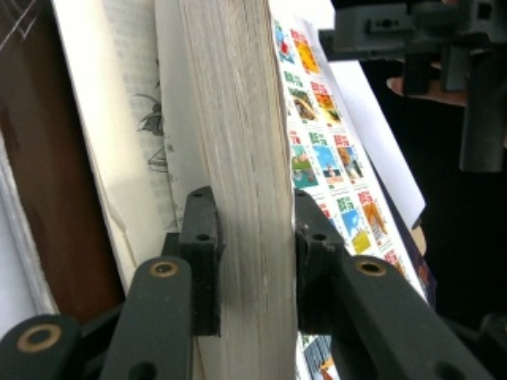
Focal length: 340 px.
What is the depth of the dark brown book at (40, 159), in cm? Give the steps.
True span ≈ 2.5 cm
Opposite edges: (12, 167), (84, 148)
Apparent span = sqrt((84 - 12)^2 + (167 - 148)^2) = 74 px
Depth = focal length * true span / apparent span = 340 * 2.5 / 74 = 11.5 cm
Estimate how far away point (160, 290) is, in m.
0.063
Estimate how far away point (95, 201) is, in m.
0.117
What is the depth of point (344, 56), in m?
0.262
